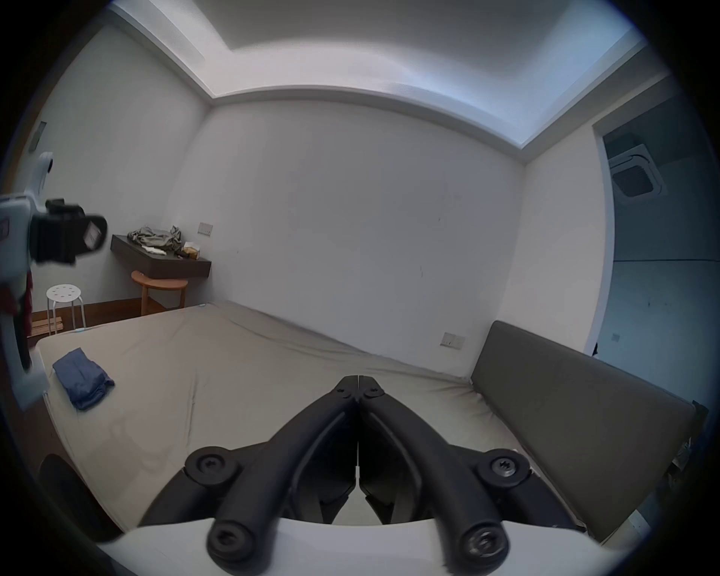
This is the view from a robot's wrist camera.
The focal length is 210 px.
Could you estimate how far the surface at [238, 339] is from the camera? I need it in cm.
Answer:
About 100 cm.
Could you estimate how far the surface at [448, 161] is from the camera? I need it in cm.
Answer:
About 134 cm.
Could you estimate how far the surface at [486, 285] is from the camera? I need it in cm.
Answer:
About 139 cm.
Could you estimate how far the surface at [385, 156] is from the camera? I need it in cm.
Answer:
About 137 cm.
